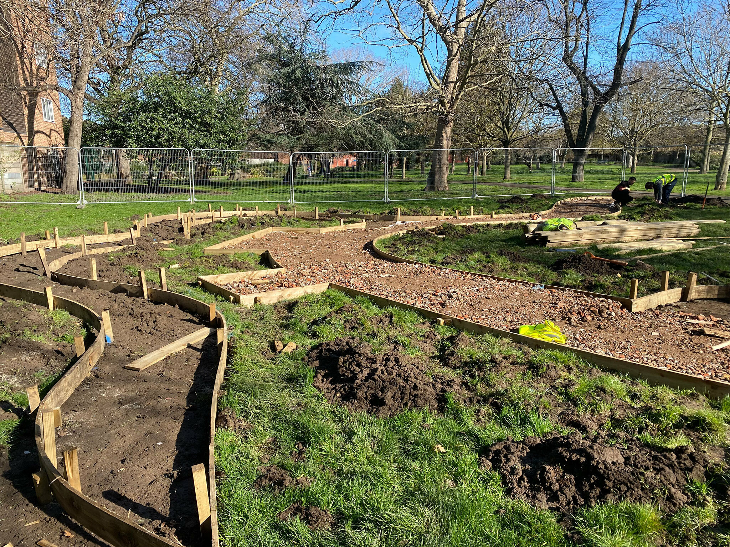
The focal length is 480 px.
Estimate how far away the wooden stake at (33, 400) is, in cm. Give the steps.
Edges: (30, 385), (34, 412)
Actual size ≈ 19.3 cm
Apparent size = sqrt((34 - 30)^2 + (412 - 385)^2) = 27 px
Distance from the camera = focal length * actual size / apparent size = 480 * 19.3 / 27 = 343.1 cm
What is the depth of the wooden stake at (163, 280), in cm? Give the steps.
Edges: (161, 267), (164, 290)
Actual size ≈ 31.7 cm
Apparent size = sqrt((164 - 161)^2 + (290 - 267)^2) = 23 px
Distance from the camera = focal length * actual size / apparent size = 480 * 31.7 / 23 = 661.6 cm
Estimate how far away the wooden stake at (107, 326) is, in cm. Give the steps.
Edges: (104, 309), (110, 342)
Actual size ≈ 34.7 cm
Apparent size = sqrt((110 - 104)^2 + (342 - 309)^2) = 34 px
Distance from the camera = focal length * actual size / apparent size = 480 * 34.7 / 34 = 489.9 cm
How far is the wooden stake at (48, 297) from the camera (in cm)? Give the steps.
Edges: (47, 286), (51, 311)
Actual size ≈ 29.7 cm
Apparent size = sqrt((51 - 47)^2 + (311 - 286)^2) = 25 px
Distance from the camera = focal length * actual size / apparent size = 480 * 29.7 / 25 = 570.2 cm
